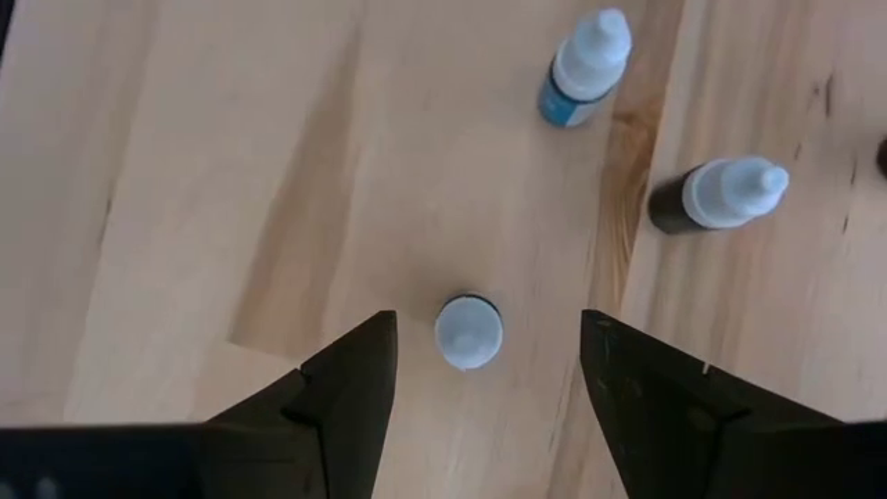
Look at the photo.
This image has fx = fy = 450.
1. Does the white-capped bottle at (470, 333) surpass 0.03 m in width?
Nope.
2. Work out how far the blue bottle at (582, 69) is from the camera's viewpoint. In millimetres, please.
Approx. 110 mm.
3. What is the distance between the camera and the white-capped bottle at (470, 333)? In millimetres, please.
Approx. 113 mm.
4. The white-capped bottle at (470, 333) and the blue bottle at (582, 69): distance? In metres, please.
Approx. 0.071 m.
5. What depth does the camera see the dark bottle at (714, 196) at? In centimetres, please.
Approx. 10.9 cm.
